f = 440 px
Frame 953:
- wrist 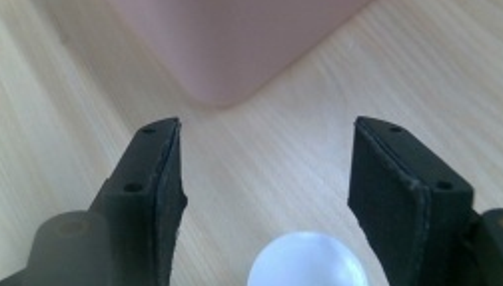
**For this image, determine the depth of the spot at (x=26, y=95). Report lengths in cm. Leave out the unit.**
23.4

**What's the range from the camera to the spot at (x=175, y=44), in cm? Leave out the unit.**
17.0

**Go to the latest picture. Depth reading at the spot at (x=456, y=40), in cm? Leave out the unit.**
22.8

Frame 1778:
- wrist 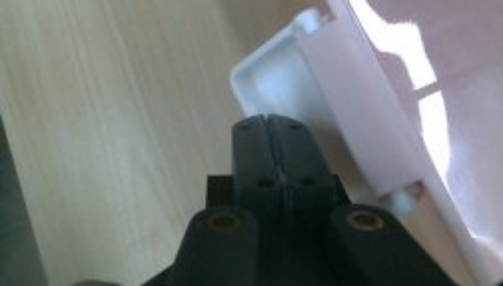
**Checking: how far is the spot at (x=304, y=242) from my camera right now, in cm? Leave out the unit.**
8.7

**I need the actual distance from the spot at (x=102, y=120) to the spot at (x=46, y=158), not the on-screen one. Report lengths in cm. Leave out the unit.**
4.0

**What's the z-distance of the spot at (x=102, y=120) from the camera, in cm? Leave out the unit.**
22.5

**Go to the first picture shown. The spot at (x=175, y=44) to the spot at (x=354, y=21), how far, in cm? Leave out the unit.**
11.1

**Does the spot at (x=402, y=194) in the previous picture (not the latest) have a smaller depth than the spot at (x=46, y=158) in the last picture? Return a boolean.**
True

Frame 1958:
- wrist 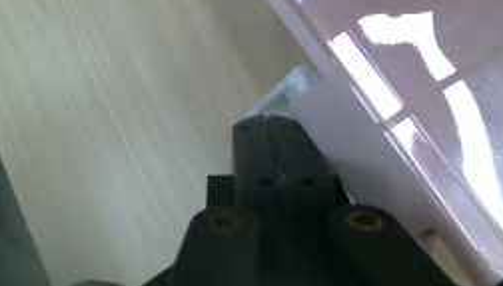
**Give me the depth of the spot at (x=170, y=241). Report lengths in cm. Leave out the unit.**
23.0

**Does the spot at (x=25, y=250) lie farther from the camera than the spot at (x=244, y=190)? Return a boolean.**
True

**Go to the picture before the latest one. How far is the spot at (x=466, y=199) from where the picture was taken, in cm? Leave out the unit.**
19.1

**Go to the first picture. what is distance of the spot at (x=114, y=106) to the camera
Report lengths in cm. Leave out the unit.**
22.9

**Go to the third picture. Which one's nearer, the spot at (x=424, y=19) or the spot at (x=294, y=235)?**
spot at (x=294, y=235)

